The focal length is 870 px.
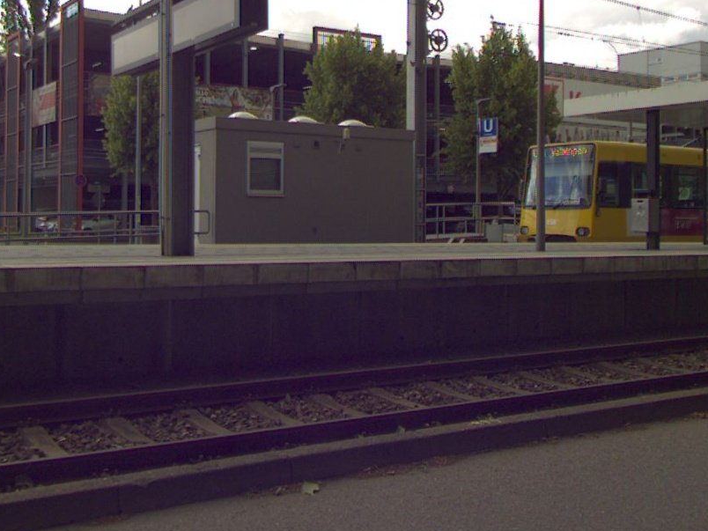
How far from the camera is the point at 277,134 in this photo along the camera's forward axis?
18.2 metres

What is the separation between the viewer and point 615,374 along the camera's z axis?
946cm

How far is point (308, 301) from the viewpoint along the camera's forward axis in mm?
9610

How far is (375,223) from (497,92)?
27.3 meters

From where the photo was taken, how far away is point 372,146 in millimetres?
19828

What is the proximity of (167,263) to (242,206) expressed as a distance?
33.4 feet

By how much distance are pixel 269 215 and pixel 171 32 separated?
28.6 ft

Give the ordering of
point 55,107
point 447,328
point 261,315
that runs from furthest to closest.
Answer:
1. point 55,107
2. point 447,328
3. point 261,315

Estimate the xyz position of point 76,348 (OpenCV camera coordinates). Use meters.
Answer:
(-2.60, 0.76, 7.91)

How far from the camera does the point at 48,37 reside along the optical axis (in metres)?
46.8

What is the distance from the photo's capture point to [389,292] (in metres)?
10.3

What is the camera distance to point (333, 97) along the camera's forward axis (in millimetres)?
37591

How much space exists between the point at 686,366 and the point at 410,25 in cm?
1403

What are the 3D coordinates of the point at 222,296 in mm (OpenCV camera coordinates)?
(-1370, 313, 8926)

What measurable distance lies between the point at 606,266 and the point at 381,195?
8.81 m

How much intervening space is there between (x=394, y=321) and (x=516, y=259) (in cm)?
162

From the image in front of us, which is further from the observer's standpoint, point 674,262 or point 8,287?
point 674,262

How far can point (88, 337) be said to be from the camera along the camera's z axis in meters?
8.04

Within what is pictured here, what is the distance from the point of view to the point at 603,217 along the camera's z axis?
24.0 m

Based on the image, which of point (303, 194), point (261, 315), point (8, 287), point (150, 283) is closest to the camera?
point (8, 287)

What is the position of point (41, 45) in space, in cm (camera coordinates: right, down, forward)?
(-1679, -1139, 4435)

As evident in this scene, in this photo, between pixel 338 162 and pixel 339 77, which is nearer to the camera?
pixel 338 162

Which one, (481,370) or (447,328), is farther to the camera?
(447,328)
